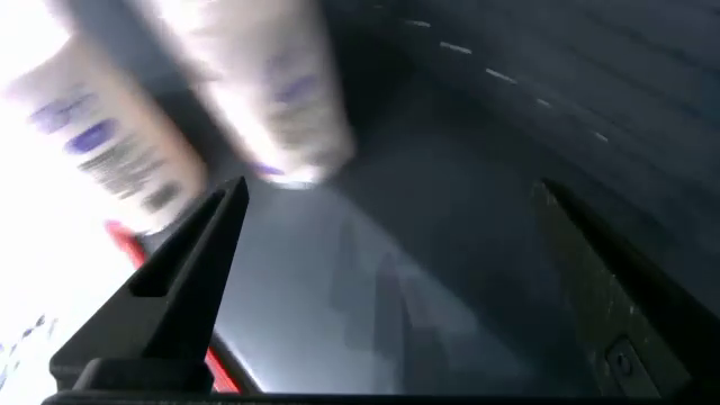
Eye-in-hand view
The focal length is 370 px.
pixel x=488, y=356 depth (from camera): 9.5in
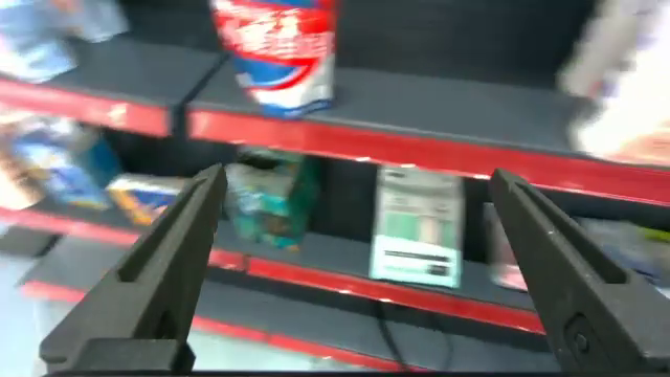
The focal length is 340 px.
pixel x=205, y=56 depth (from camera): 20.8in
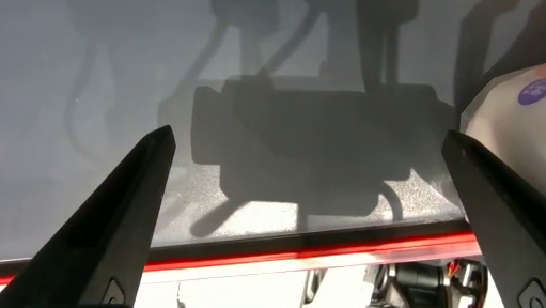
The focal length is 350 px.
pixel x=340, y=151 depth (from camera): 6.0in
